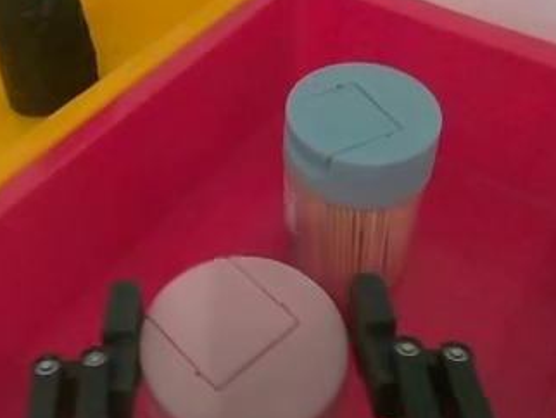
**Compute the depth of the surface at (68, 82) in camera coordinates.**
32.2 cm.

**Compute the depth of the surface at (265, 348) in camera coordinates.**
16.0 cm.

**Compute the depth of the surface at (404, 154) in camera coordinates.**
20.7 cm.

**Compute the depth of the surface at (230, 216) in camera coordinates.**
29.8 cm.

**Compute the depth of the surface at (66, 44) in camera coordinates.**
30.9 cm.

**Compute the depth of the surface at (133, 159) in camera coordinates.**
25.2 cm.

